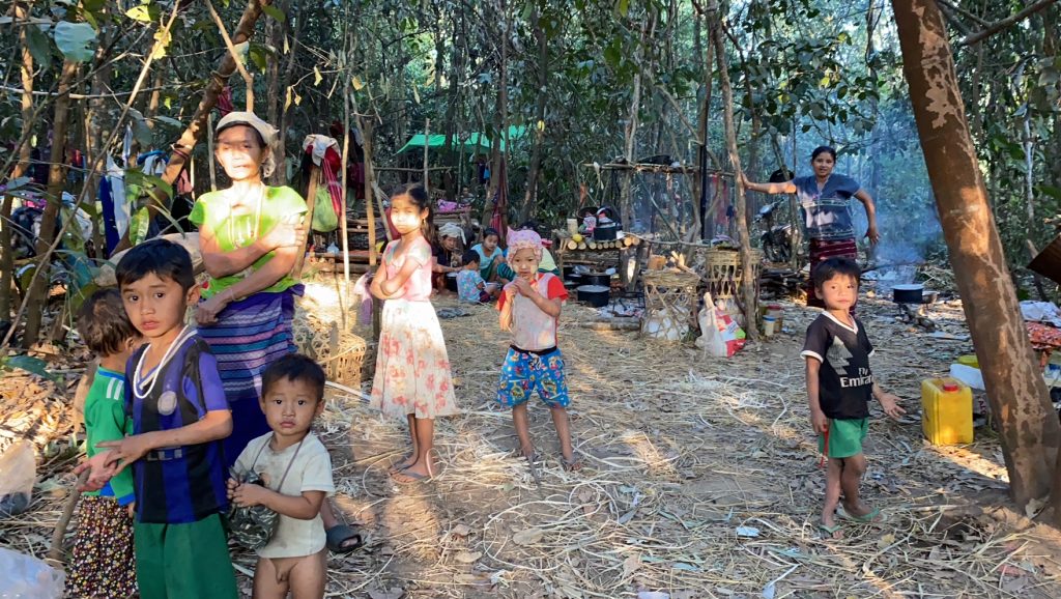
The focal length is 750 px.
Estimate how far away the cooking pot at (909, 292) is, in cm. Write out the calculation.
Endpoints: (892, 293), (923, 293)
Actual size ≈ 33.2 cm
Apparent size = 923 − 892 = 31 px
Depth = focal length × actual size / apparent size = 750 × 33.2 / 31 = 803.2 cm
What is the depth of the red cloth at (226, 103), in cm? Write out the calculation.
Endpoints: (223, 86), (228, 113)
Actual size ≈ 27.0 cm
Apparent size = √((228 − 223)² + (113 − 86)²) = 27 px
Depth = focal length × actual size / apparent size = 750 × 27.0 / 27 = 750.0 cm
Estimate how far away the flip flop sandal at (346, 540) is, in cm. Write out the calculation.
Endpoints: (326, 539), (362, 540)
Actual size ≈ 15.4 cm
Apparent size = √((362 − 326)² + (540 − 539)²) = 36 px
Depth = focal length × actual size / apparent size = 750 × 15.4 / 36 = 320.8 cm
